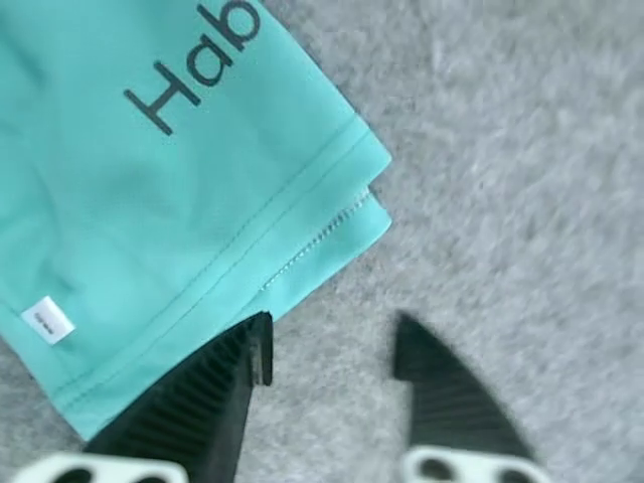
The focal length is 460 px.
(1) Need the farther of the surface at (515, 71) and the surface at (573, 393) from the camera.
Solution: surface at (573, 393)
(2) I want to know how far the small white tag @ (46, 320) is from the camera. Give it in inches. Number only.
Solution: 6.5
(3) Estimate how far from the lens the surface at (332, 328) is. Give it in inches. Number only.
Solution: 6.9
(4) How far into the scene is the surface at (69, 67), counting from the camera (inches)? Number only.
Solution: 5.9
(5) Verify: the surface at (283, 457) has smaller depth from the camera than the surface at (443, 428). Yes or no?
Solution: no
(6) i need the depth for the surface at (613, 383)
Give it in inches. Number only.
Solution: 7.3
